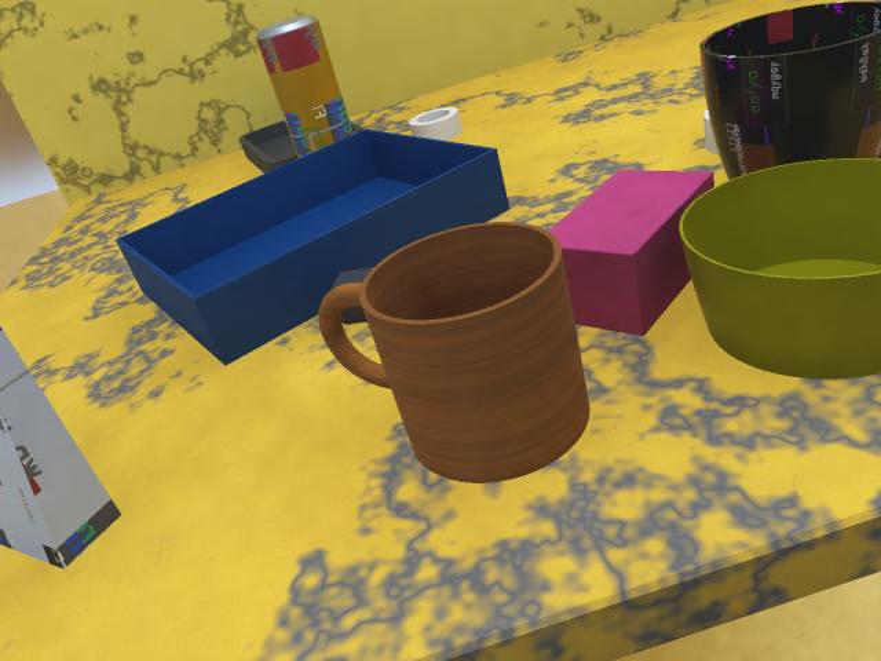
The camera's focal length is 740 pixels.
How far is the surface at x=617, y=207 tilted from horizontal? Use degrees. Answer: 0
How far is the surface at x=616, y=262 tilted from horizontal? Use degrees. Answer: 90
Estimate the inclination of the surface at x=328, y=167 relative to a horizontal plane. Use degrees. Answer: 90
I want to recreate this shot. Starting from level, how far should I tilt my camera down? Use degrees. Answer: 30
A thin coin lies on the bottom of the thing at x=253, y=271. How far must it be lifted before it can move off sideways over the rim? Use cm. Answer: 4.1
